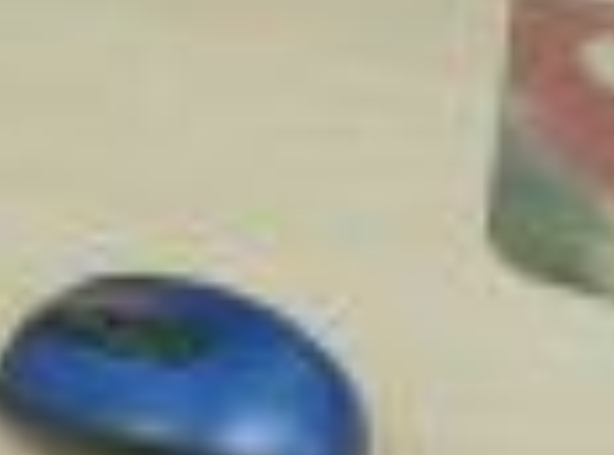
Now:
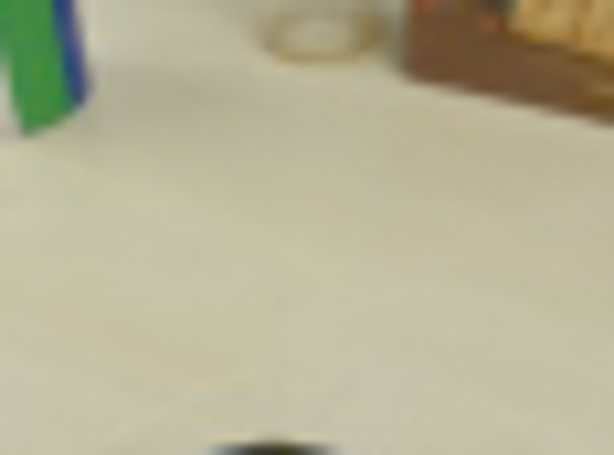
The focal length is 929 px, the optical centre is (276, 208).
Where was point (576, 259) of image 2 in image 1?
[352, 20]
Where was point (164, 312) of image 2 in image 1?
[22, 72]
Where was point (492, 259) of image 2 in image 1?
[284, 22]
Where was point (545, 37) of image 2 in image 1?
out of view
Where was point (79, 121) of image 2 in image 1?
out of view
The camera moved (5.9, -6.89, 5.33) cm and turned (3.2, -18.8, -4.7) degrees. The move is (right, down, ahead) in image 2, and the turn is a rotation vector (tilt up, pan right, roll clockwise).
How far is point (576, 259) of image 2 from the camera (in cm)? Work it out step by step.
Same point in image 1: (352, 20)
Lens distortion: too large to triangulate
Depth by eye ≈ 31.0 cm
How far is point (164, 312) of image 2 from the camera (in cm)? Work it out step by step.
Same point in image 1: (22, 72)
Lens distortion: too large to triangulate
Depth by eye ≈ 30.0 cm
